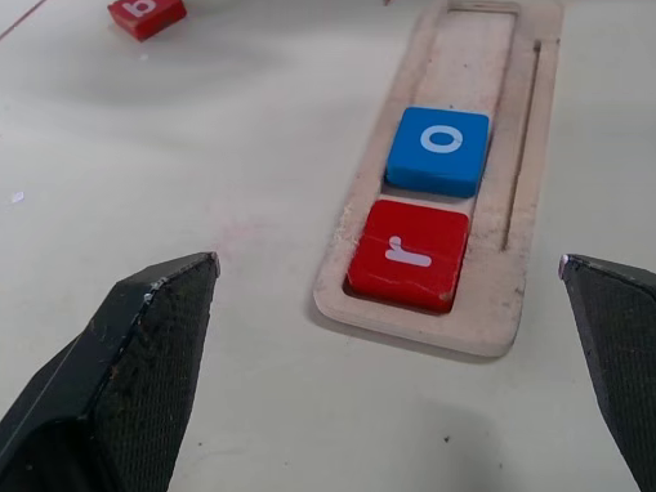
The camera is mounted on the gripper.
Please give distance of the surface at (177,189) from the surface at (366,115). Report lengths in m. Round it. 0.08 metres
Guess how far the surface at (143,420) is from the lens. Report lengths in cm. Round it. 7 centimetres
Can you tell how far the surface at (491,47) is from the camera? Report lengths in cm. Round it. 21 centimetres
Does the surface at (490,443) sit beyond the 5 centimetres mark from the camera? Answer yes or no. yes
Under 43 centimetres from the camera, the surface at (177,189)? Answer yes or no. yes
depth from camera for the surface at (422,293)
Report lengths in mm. 141 millimetres
